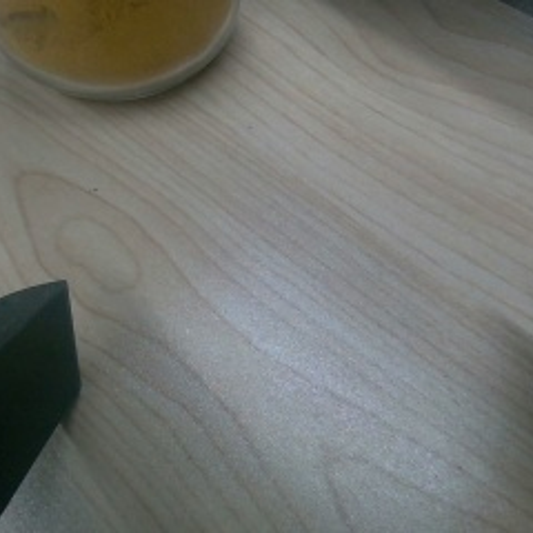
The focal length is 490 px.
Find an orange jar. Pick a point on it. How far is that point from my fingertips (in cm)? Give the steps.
Where the fingertips would meet: pixel (303, 295), depth ≈ 11.2 cm
Orange jar: pixel (112, 49), depth ≈ 10.1 cm
Forward = object depth − fingertip depth = 10.1 − 11.2 = -1.1 cm
Right of the fingertips ≈ -4.1 cm
Down from the fingertips ≈ -5.2 cm
Total distance = √(forward² + right² + down²) = √((-1.1)² + (-4.1)² + (-5.2)²) = 6.7 cm
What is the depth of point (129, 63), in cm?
10.4
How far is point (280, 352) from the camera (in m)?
0.089
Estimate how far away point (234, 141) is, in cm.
11.3
